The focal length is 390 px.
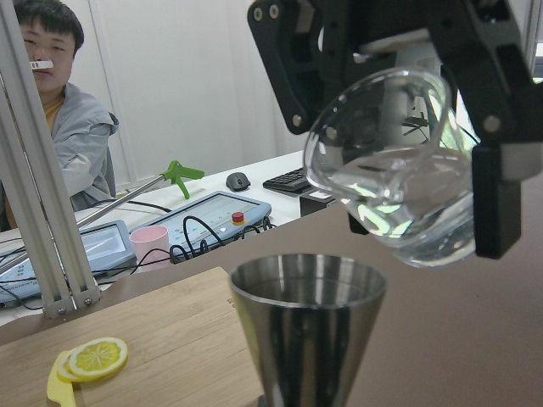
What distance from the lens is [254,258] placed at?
0.62m

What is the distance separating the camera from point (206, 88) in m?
2.63

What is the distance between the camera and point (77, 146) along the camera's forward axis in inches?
45.28

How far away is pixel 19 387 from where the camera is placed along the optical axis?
0.39 meters

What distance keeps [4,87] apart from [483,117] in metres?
0.48

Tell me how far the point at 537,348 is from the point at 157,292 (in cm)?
44.8

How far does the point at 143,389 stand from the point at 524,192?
30.21 inches

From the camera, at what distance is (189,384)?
14.90 inches

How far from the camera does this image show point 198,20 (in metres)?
2.48

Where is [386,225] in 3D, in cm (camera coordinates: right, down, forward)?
(4.3, 0.7, 14.7)

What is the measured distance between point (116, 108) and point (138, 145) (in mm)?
252

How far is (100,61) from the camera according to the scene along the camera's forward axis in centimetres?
223.3

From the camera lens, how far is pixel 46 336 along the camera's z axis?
0.46 meters

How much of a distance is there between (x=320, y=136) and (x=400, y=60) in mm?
39

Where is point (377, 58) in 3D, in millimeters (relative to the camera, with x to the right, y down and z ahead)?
(37, -52, 140)

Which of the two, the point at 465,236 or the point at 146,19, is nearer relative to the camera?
the point at 465,236

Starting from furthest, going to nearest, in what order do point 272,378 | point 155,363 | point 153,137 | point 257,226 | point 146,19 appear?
point 153,137, point 146,19, point 257,226, point 155,363, point 272,378

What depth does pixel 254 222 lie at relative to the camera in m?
0.92

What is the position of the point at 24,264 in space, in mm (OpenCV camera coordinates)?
(-521, 123, 827)

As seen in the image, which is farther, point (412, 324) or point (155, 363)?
point (412, 324)

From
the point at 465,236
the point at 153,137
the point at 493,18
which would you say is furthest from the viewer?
the point at 153,137

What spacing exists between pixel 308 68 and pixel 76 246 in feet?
1.46

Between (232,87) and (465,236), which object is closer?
(465,236)
